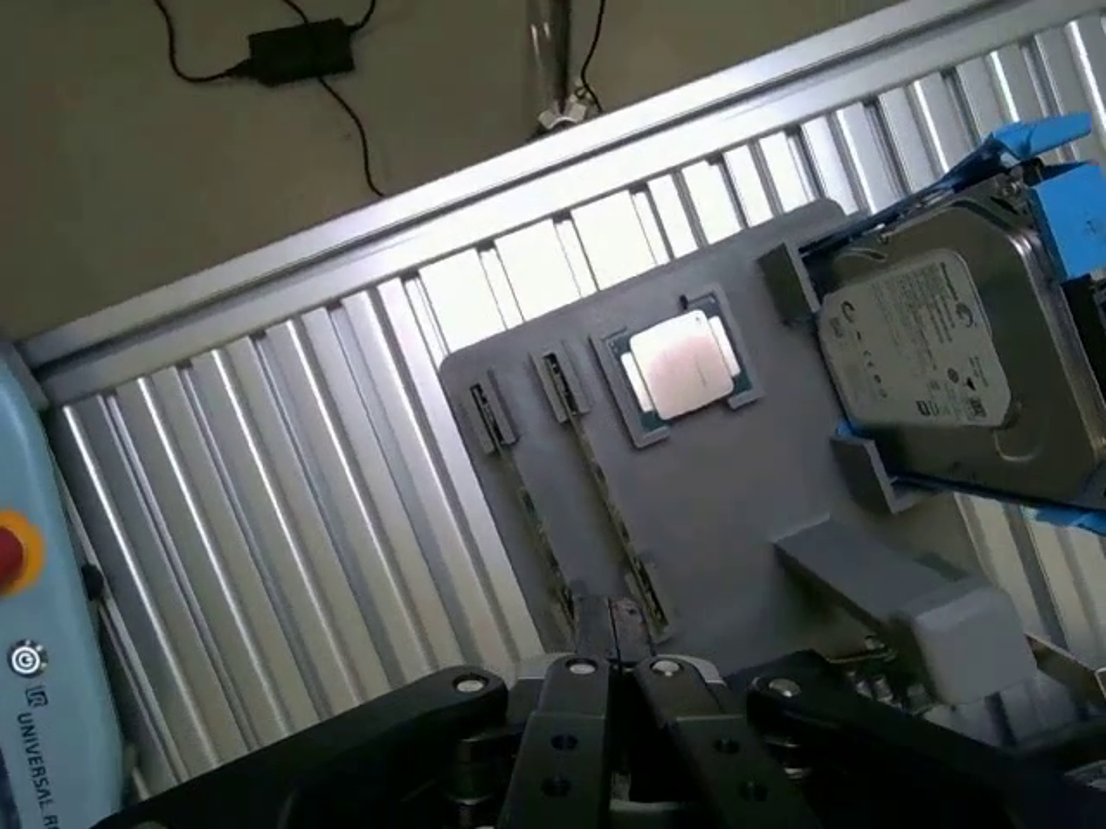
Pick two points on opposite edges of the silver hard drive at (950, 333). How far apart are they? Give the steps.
Actual size ≈ 9.8 cm
Edges: (915, 213), (996, 490)
Apparent size = √((996 − 915)² + (490 − 213)²) = 289 px
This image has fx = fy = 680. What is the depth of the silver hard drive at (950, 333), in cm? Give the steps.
Distance = focal length × actual size ÷ apparent size = 680 × 9.8 ÷ 289 = 23.1 cm
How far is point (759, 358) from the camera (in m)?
0.323
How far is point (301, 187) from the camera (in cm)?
119.2
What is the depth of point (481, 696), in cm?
10.0
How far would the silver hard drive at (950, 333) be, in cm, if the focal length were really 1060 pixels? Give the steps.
Distance = focal length × actual size ÷ apparent size = 1060 × 9.8 ÷ 289 = 35.9 cm
